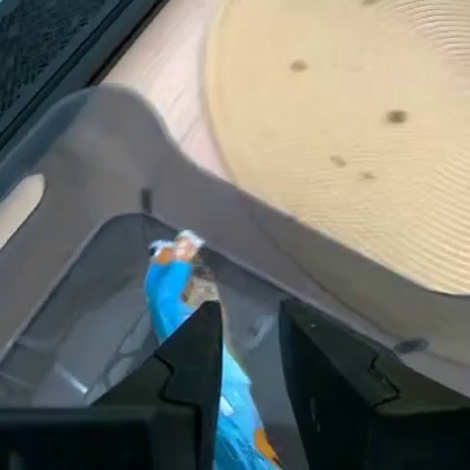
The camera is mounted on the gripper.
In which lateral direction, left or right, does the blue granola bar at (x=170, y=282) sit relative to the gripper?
Left.
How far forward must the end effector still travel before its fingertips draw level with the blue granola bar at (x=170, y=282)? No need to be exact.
2 in.
